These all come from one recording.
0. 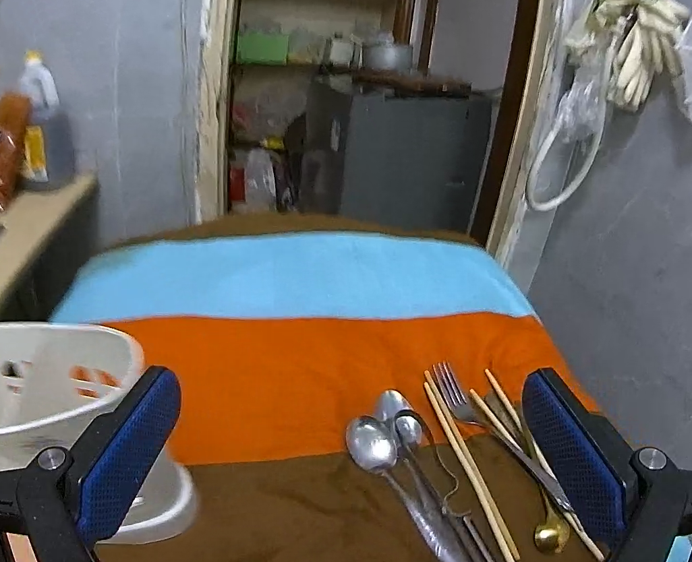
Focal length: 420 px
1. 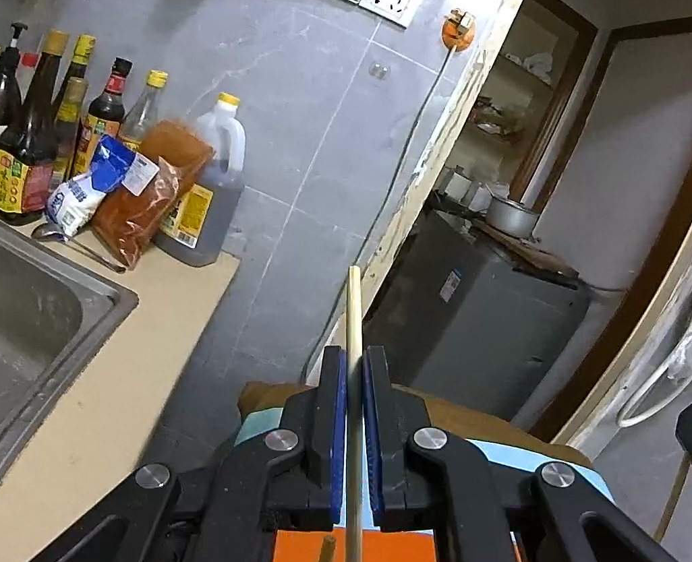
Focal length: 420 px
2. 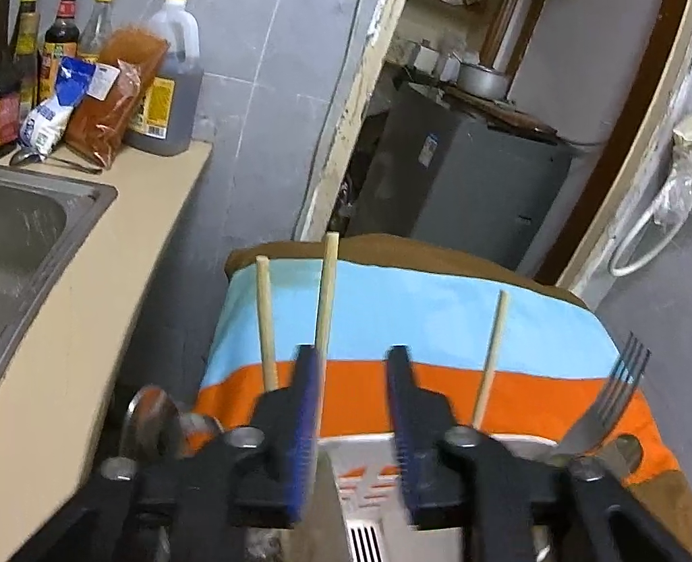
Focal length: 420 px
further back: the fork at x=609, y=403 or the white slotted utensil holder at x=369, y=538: The white slotted utensil holder
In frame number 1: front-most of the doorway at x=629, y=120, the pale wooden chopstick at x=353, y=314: The pale wooden chopstick
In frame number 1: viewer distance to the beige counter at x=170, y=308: 19.1 inches
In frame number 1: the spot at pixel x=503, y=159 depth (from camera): 78.6 inches
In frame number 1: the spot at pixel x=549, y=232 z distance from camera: 65.9 inches
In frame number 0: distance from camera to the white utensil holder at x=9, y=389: 7.4 inches
